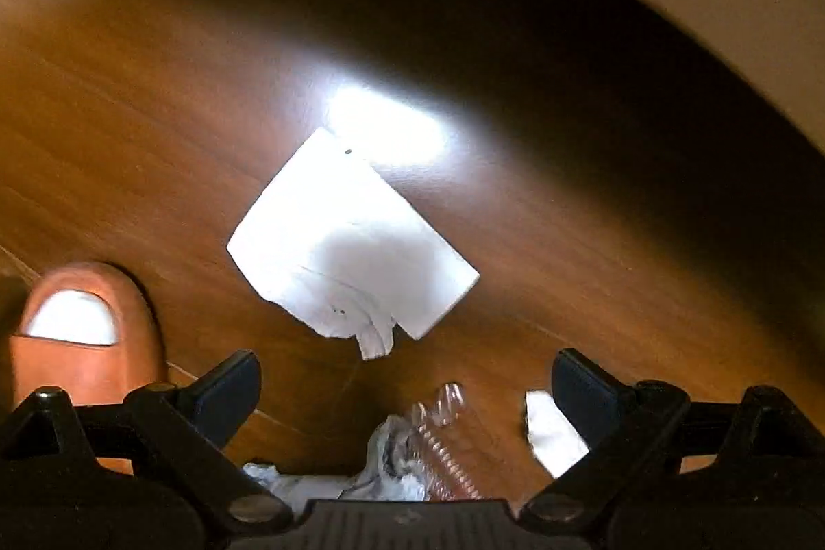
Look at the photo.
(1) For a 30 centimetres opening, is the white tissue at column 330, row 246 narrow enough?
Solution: Yes.
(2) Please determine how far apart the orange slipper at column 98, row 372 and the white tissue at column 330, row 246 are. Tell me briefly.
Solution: It comes to 17.1 centimetres.
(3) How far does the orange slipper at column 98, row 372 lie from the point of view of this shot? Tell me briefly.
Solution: Roughly 27.1 centimetres from the viewpoint.
